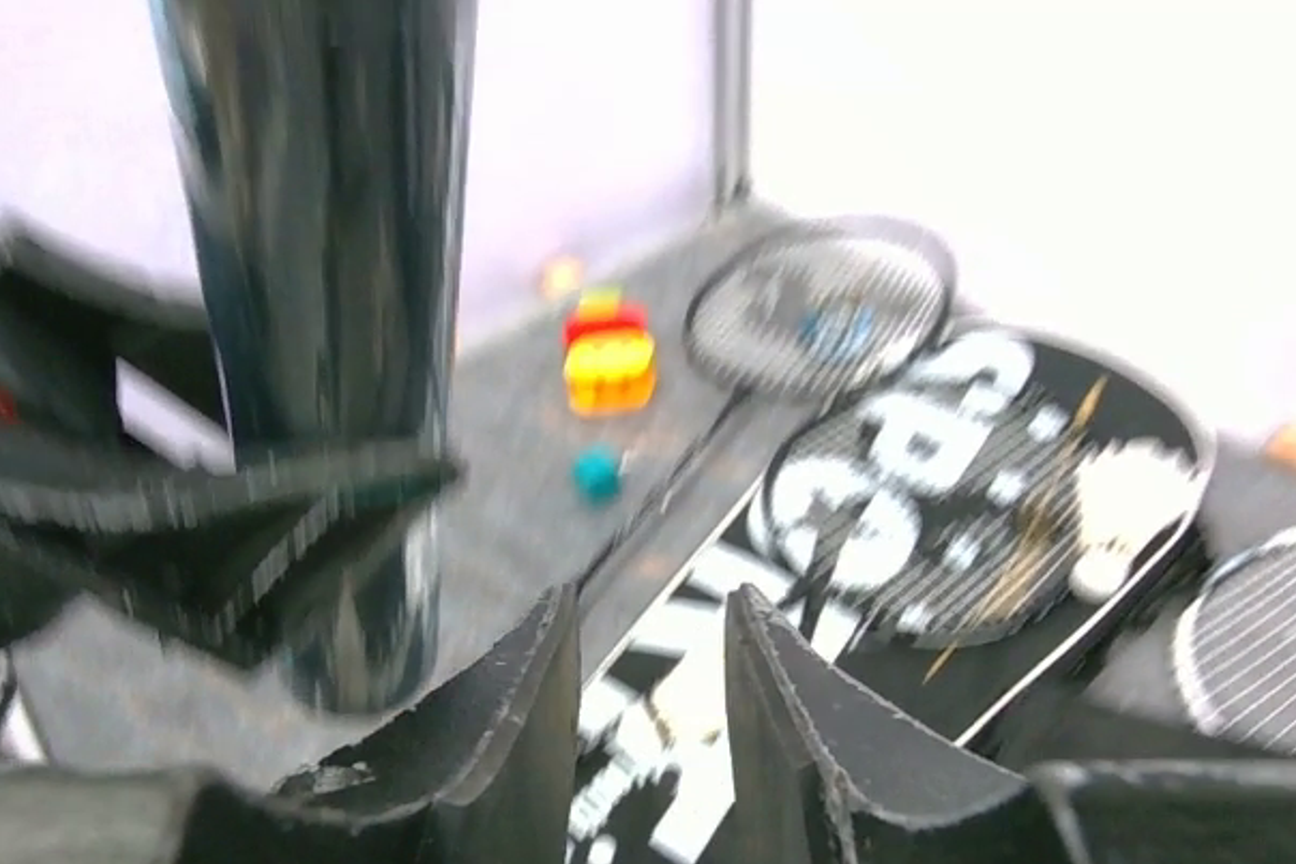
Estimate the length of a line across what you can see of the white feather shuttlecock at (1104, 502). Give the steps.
Physical size: about 5.4 cm
Edges: (1076, 477), (1148, 542)
Size in the image = sqrt((1148 - 1076)^2 + (542 - 477)^2) = 97 px
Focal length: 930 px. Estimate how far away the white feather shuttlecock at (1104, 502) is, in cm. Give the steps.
Depth = focal length * physical size / size in the image = 930 * 5.4 / 97 = 51.8 cm
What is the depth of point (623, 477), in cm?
63.7
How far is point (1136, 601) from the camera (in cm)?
52.6
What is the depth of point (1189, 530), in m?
0.553
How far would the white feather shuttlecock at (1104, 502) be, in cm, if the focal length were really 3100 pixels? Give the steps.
Depth = focal length * physical size / size in the image = 3100 * 5.4 / 97 = 172.6 cm
